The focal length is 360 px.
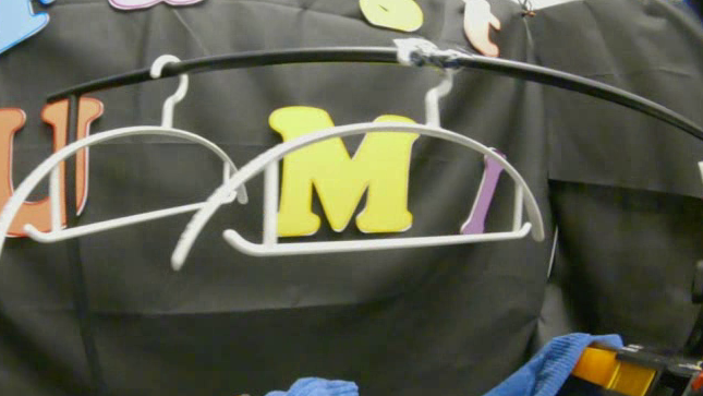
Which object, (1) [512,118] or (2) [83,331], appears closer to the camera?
(2) [83,331]

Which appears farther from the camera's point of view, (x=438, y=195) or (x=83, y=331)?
(x=438, y=195)

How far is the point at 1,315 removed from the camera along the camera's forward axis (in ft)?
1.245

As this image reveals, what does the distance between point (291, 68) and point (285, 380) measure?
765 mm

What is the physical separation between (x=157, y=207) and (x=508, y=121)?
32.94 inches

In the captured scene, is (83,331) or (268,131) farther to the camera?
(268,131)

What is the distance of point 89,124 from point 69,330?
1.495 feet

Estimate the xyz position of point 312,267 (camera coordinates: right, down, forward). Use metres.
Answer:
(-0.076, 0.158, 0.682)

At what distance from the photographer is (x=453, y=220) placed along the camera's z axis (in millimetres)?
829

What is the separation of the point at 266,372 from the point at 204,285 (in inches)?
11.04

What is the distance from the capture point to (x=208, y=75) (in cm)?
57.4

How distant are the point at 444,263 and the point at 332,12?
0.706 meters

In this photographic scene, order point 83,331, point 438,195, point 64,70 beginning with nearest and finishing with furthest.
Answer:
point 83,331
point 64,70
point 438,195

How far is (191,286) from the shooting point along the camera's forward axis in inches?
22.67

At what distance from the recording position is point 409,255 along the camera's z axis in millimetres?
779

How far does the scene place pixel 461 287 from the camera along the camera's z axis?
2.780 feet

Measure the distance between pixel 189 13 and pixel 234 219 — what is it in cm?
48.2

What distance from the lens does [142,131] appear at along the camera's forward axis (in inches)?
10.12

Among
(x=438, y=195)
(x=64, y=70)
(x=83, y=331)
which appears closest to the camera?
(x=83, y=331)

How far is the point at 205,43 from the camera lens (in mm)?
569

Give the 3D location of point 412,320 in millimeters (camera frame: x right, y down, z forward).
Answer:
(163, 330, 805)

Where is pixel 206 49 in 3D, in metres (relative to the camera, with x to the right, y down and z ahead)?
(-0.250, -0.332, 0.571)

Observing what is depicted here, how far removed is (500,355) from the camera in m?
0.907
